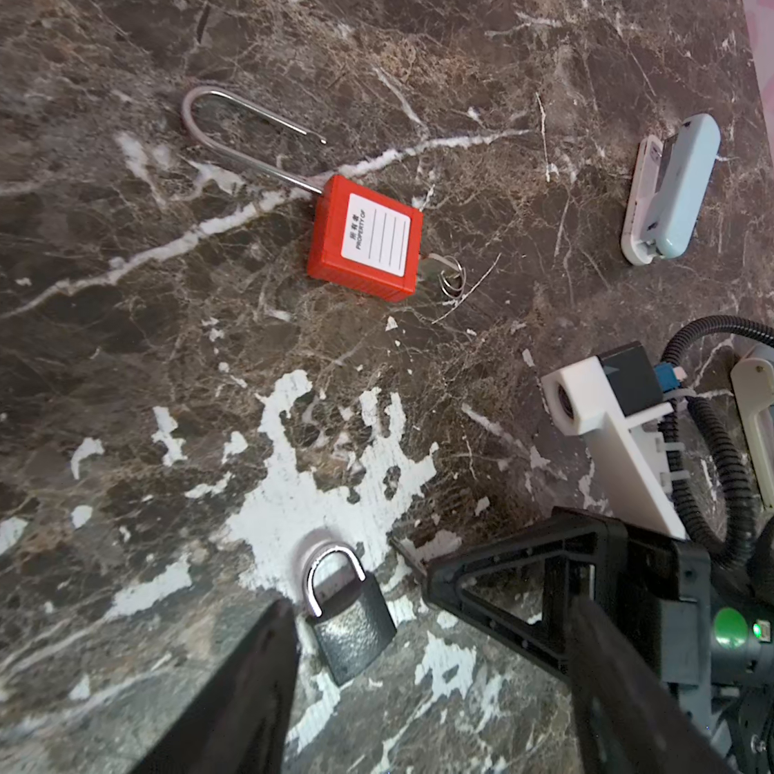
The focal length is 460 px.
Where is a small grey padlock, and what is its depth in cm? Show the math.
Pixel: (352, 623)
Endpoints: (310, 624), (383, 595)
Apparent size = √((383 - 310)² + (624 - 595)²) = 79 px
Real size ≈ 3.1 cm
Distance = focal length · real size / apparent size = 460 · 3.1 / 79 = 18.1 cm
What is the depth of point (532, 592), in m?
0.27
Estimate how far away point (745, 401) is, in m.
0.43
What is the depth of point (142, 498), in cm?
16.4
